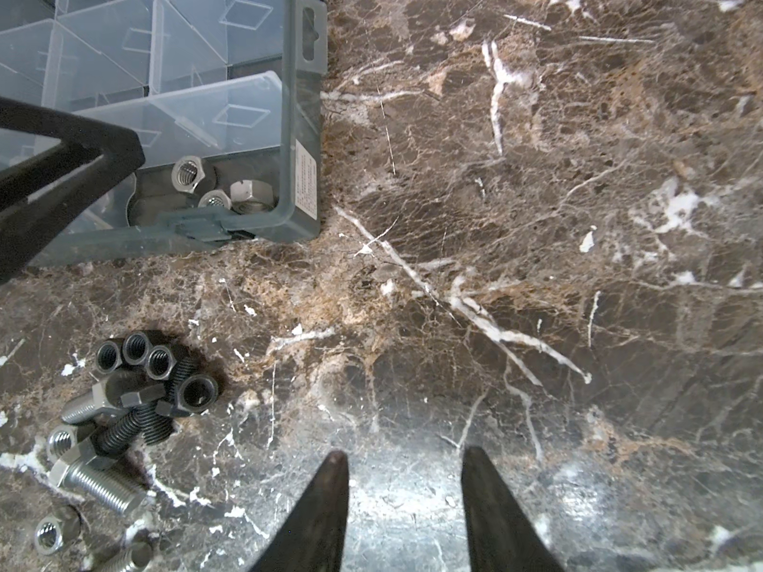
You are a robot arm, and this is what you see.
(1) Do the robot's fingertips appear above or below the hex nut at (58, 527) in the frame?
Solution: above
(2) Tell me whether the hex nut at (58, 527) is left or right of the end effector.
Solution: left
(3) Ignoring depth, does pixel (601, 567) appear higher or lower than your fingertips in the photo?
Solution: lower
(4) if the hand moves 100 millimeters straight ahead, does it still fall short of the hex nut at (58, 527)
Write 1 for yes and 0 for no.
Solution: 0
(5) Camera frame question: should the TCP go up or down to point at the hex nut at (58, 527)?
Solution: down
